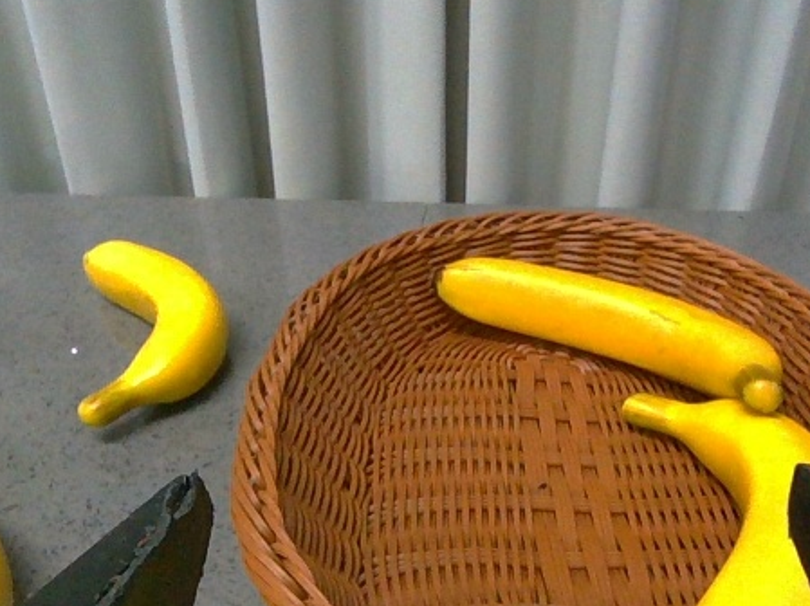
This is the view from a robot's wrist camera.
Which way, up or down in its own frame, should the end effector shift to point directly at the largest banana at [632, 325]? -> To aim directly at the largest banana at [632, 325], the end effector must shift, in its own frame, down.
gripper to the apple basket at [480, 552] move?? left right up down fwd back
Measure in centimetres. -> Measured from the fingertips in the gripper frame, the apple basket lies 1.6 centimeters to the right, 14.6 centimeters down and 12.2 centimeters forward.
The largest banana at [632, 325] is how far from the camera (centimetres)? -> The camera is separated from the largest banana at [632, 325] by 36.2 centimeters.
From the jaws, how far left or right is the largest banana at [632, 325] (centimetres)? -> Relative to the jaws, the side-to-side position of the largest banana at [632, 325] is 9.8 centimeters to the right.
